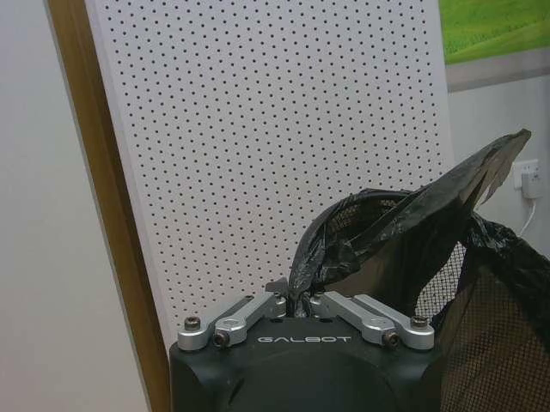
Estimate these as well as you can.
### Which one's nearer, the surface at (113, 163) or the surface at (441, 42)? Reply in plain English.
The surface at (441, 42) is nearer.

### Does the surface at (42, 299) lie beyond 26 centimeters of the camera? Return a boolean.
True

### I need to know which of the surface at (330, 121) and the surface at (66, 399) is farther from the camera. Reply in plain English.
The surface at (66, 399) is further away.

### Tell me the distance from the viewpoint to the surface at (73, 202). Report lengths in centimetres. Round it. Reply in plain English.
Estimated at 58 centimeters.

### does the camera sit more than 31 centimeters from the surface at (137, 77)
Return a boolean.
True

